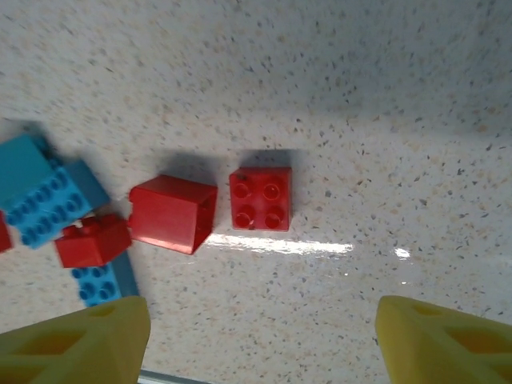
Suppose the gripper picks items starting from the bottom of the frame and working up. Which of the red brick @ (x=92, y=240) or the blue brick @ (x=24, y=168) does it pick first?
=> the red brick
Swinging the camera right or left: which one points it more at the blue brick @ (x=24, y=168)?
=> left
